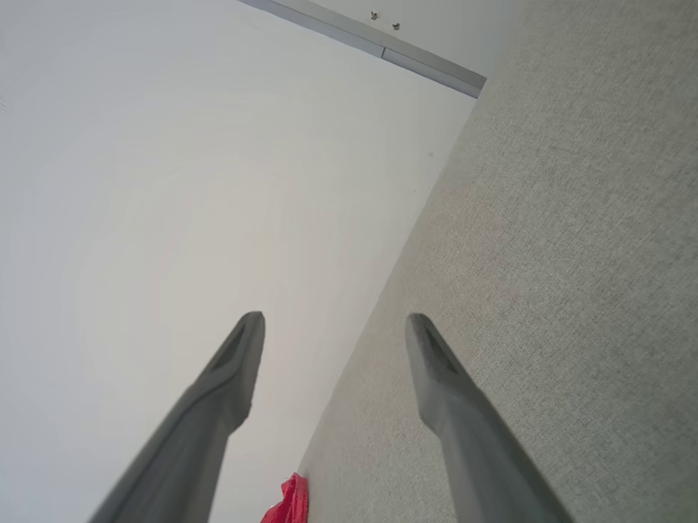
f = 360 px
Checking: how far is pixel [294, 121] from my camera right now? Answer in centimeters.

approx. 55.5 cm

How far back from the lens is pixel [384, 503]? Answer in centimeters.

approx. 28.7 cm

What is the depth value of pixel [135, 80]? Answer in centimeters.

approx. 50.2 cm

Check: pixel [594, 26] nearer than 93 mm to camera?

no

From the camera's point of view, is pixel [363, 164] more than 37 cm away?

yes

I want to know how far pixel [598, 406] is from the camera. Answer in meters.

approx. 0.156 m

